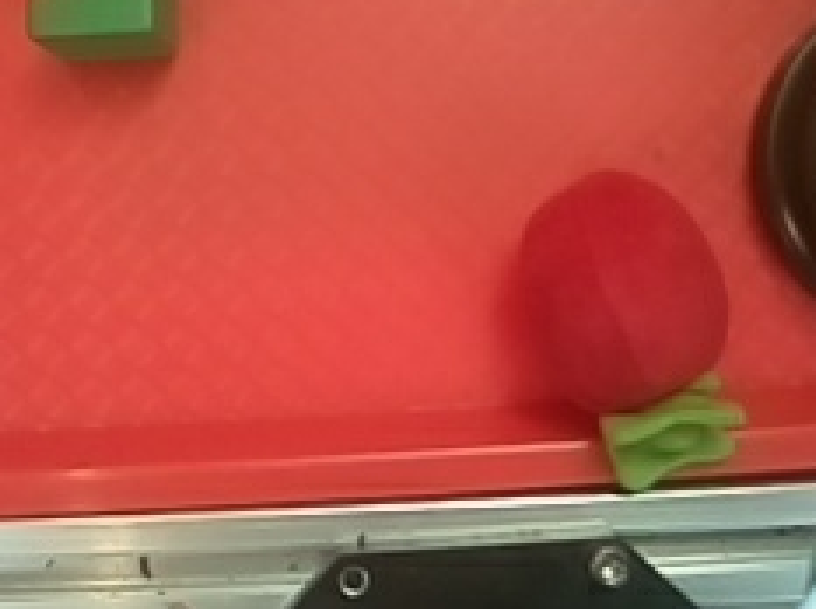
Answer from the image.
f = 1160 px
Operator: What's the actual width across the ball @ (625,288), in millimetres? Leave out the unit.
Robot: 45
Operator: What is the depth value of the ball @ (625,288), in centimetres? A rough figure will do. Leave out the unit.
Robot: 25
